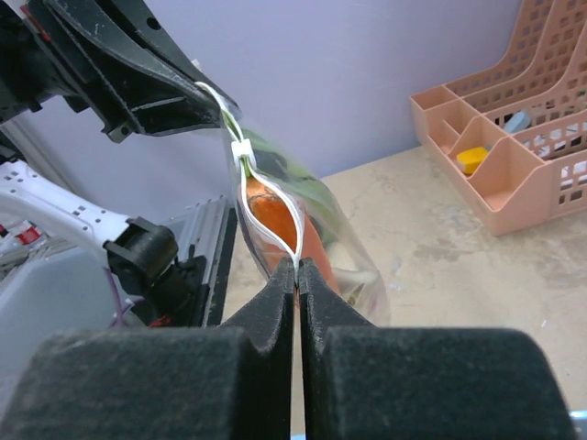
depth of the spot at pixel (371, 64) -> 649 mm
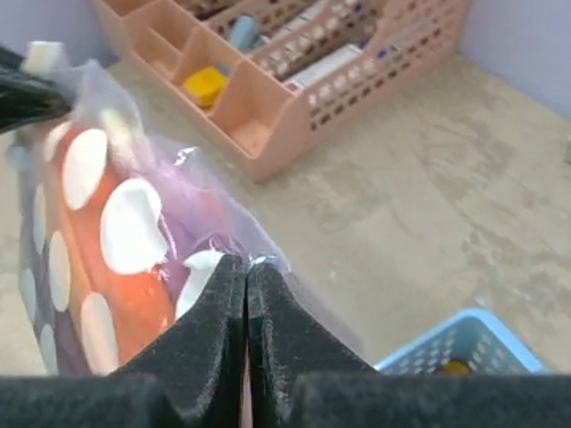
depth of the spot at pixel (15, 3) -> 710 mm
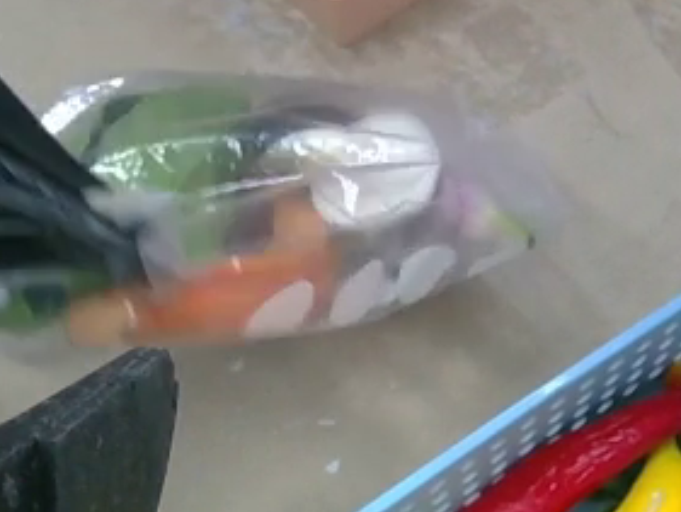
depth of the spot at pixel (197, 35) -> 583 mm
